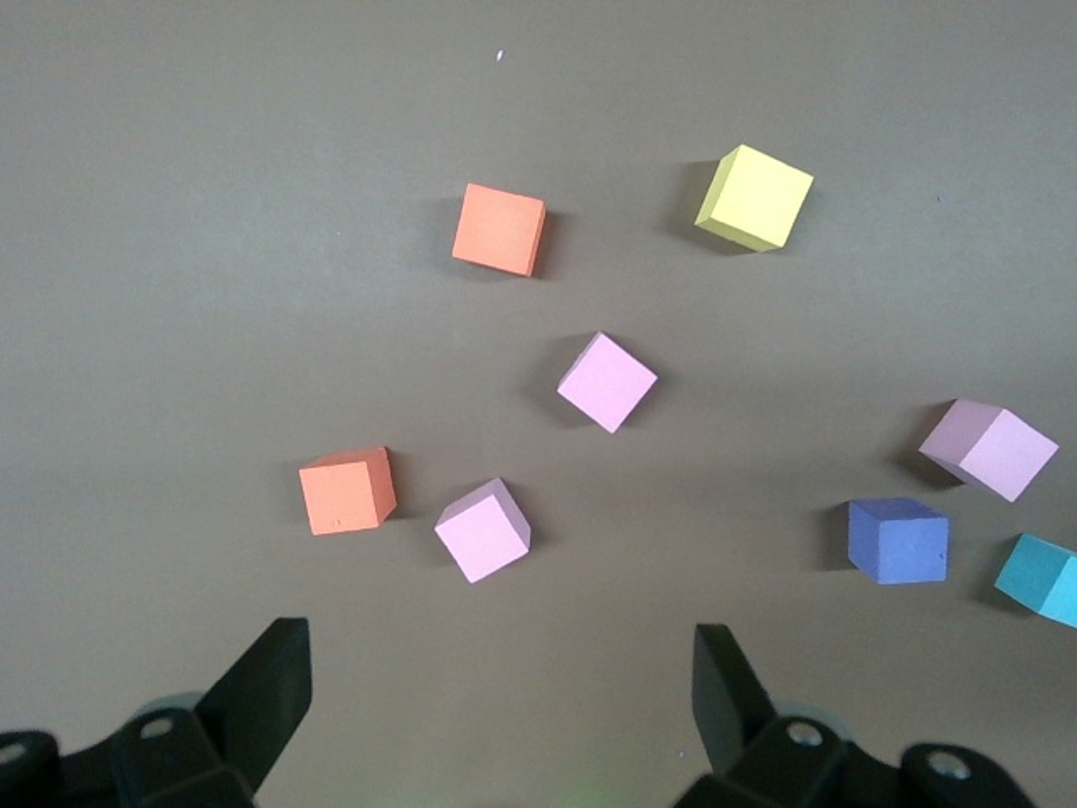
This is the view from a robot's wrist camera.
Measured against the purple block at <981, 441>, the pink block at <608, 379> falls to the left in the image.
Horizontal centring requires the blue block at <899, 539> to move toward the left.
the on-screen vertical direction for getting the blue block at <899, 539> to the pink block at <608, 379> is up
